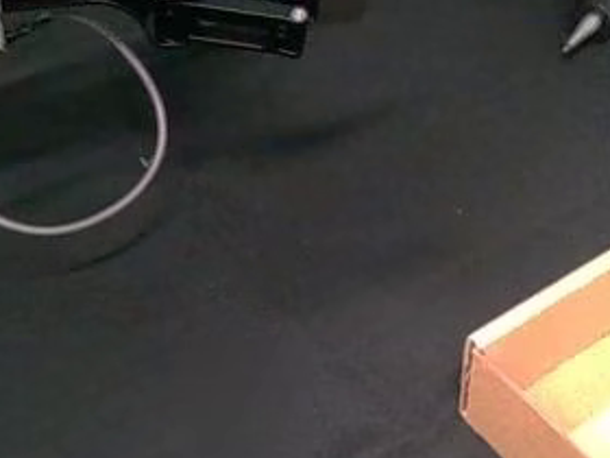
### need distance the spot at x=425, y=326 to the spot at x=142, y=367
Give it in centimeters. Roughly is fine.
10 centimeters

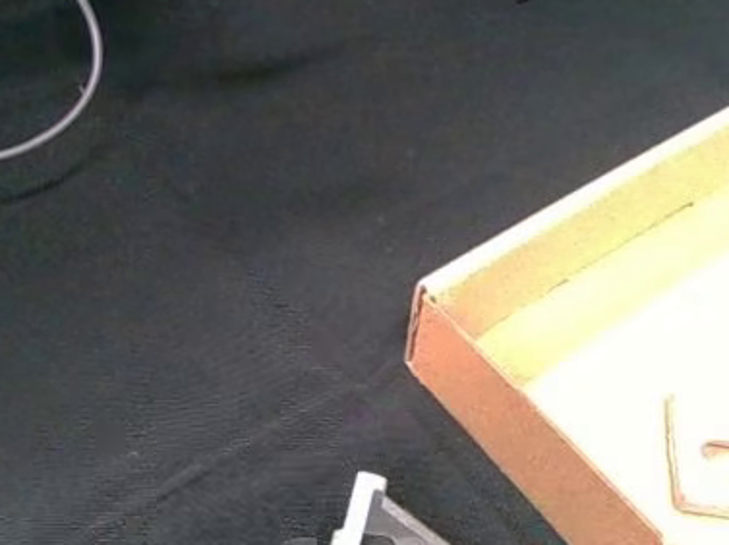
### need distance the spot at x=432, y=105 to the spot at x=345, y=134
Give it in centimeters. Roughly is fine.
4 centimeters

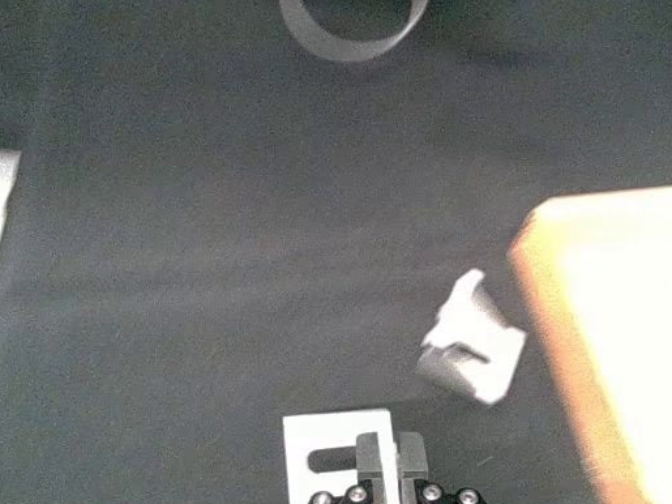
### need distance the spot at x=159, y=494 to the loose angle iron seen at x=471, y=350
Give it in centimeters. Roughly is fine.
15 centimeters

